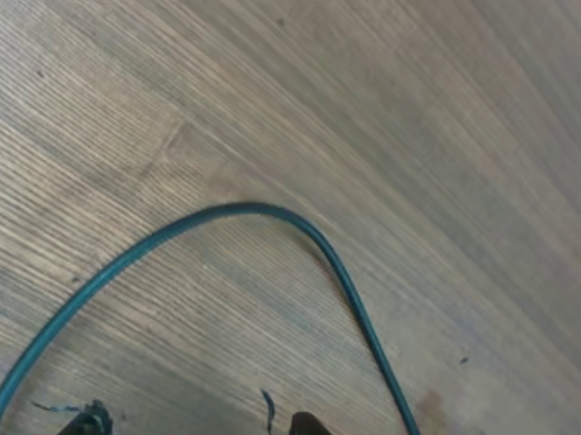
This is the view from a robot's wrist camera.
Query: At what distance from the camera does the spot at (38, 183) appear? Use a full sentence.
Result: The distance from the camera to the spot at (38, 183) is 8.3 inches.
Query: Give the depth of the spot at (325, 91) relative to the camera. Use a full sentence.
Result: The z-distance from the camera to the spot at (325, 91) is 11.8 inches.
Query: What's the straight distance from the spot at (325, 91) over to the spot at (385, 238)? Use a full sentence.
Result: The segment joining the spot at (325, 91) and the spot at (385, 238) has a length of 3.6 inches.
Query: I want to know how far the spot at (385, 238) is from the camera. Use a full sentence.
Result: The spot at (385, 238) lies at roughly 12.7 inches from the camera.
